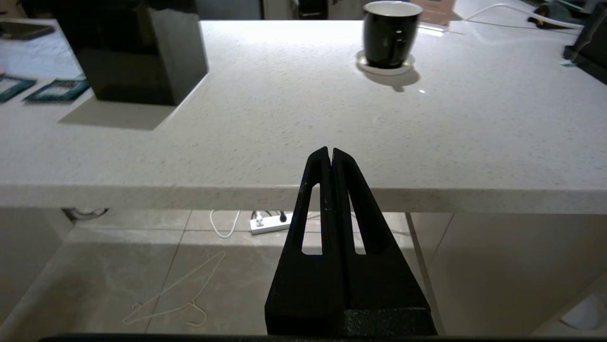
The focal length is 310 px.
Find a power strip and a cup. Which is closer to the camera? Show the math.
Power strip: pixel (272, 224), depth ≈ 134.5 cm
Cup: pixel (392, 15), depth ≈ 46.8 cm
Compare the depths: 46.8 < 134.5
Answer: cup
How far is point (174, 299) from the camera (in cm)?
114.0
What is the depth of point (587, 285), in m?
0.504
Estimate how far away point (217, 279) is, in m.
1.188
